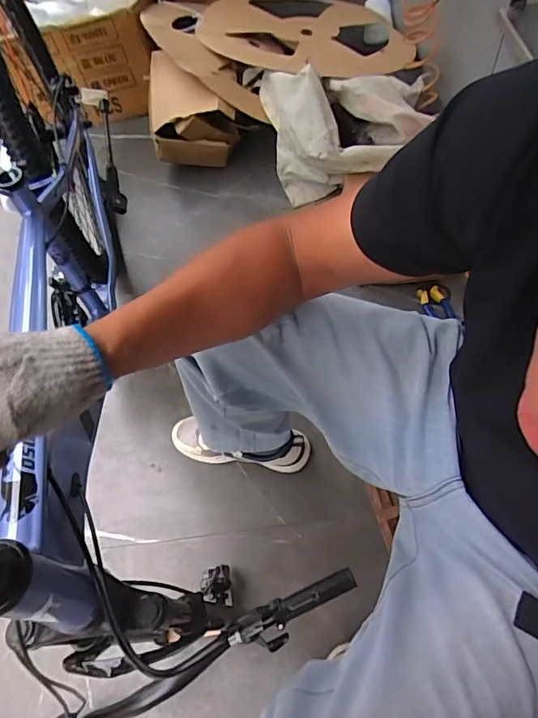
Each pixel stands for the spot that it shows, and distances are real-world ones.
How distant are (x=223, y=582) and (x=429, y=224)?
70.0 cm

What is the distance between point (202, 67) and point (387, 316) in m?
0.966

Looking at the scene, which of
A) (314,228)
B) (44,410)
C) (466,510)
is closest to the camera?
(44,410)

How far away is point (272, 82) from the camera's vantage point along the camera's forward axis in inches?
45.65

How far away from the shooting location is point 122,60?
1.374m

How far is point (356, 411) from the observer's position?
1.771 feet

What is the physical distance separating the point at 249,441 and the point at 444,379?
0.391m

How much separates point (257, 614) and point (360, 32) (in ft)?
4.716

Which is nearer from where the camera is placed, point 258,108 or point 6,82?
point 6,82

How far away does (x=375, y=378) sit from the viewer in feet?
1.766

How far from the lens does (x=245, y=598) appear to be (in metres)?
0.843

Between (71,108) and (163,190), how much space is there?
392 mm

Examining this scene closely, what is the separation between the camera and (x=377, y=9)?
1.362 meters

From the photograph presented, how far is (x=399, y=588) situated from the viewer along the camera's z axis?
1.609ft

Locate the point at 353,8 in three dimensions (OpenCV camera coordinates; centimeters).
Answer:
(23.7, -98.3, 135.5)

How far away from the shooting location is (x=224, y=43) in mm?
1256

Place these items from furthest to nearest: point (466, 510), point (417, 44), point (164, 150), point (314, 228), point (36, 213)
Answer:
point (164, 150), point (417, 44), point (36, 213), point (466, 510), point (314, 228)

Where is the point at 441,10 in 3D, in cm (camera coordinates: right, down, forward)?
(36.9, -74.7, 103.4)

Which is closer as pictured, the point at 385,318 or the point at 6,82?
the point at 385,318

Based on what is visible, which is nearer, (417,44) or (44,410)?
(44,410)

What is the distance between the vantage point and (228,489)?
0.948 metres

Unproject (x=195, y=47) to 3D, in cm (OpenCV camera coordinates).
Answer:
(-18.5, -78.5, 121.7)

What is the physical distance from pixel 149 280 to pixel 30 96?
468 mm
